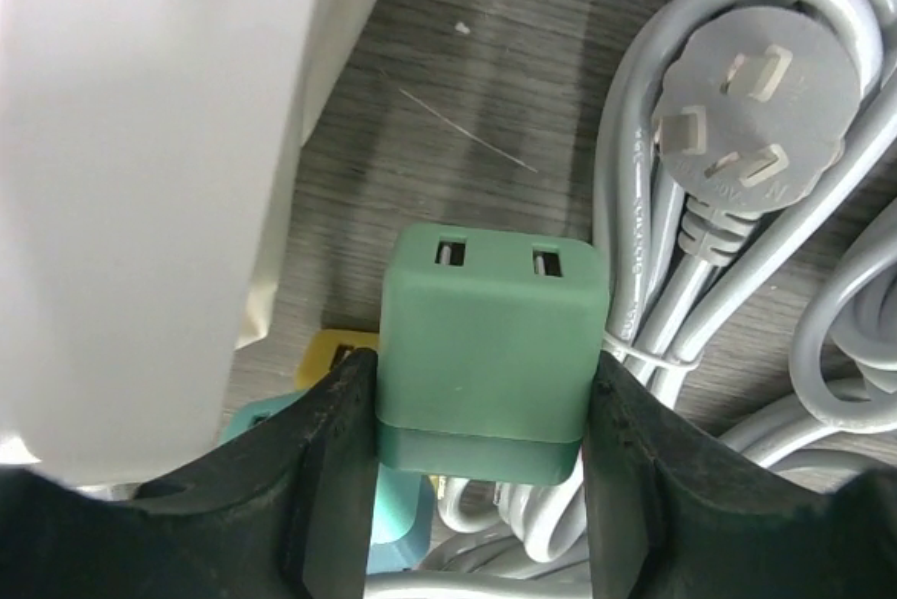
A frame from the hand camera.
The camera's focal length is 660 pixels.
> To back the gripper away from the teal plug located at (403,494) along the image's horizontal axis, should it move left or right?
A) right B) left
A) right
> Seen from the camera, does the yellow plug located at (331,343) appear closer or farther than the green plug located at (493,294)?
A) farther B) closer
A) farther
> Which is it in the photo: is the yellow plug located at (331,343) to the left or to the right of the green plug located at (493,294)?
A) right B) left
B) left
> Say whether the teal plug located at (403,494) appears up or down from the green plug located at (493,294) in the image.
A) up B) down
B) down
